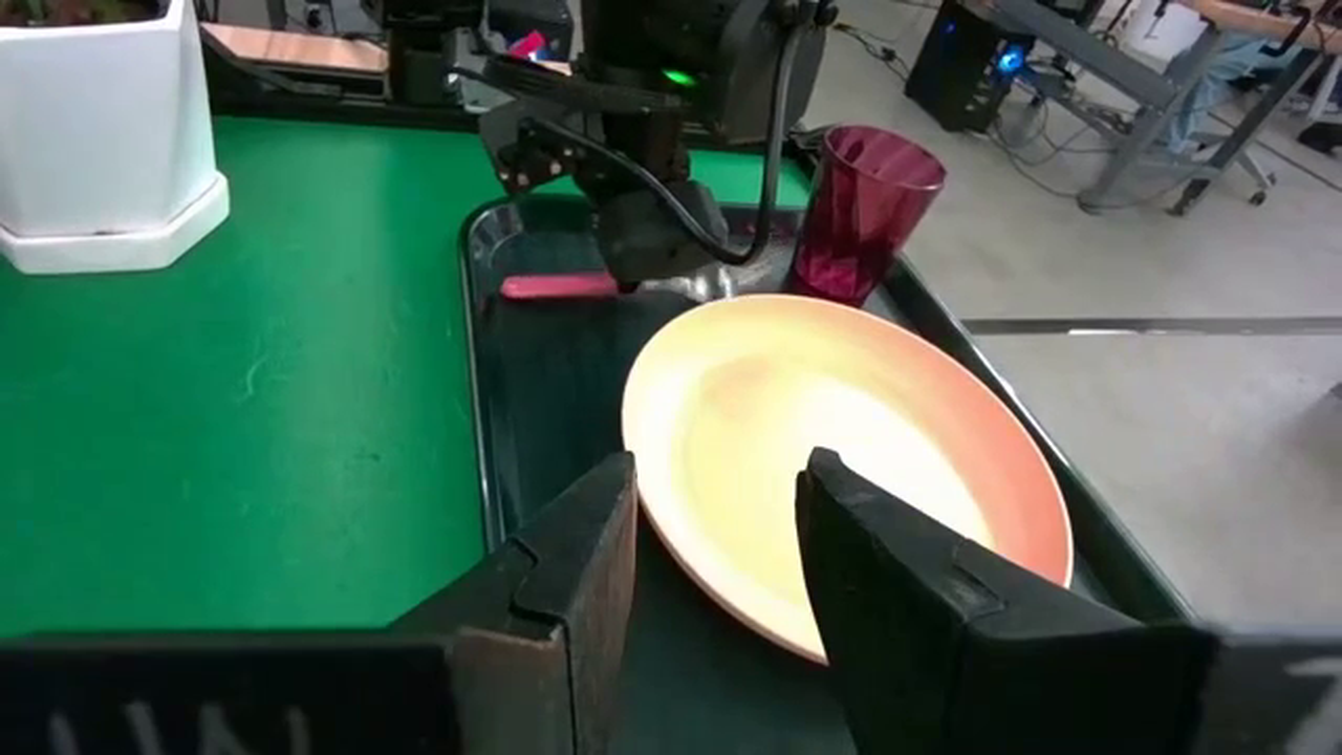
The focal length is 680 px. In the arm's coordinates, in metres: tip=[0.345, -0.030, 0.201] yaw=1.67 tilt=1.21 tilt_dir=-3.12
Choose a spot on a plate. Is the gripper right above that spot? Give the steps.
Plate: pixel (770, 376)
Spot straight below the gripper: below the picture
Error right in the picture ≈ 0.090 m
Error up in the picture ≈ 0.256 m
Picture right, in the arm's axes = (cos(yaw), sin(yaw)) = (cos(1.67), sin(1.67)) = (-0.099, 0.995)
Picture up, in the arm's axes = (-sin(yaw), cos(yaw)) = (-0.995, -0.099)
Move = error right * picture right + error up * picture up = 0.090 * (-0.099, 0.995) + 0.256 * (-0.995, -0.099) = (-0.264, 0.064) m
Target = tip + move = (0.345, -0.030) + (-0.264, 0.064) = (0.081, 0.034) m
Distance to move = sqrt((-0.264)^2 + 0.064^2) = 0.272 m
Lined up (within 0.02 m)? 0.272 >= 0.02, so no
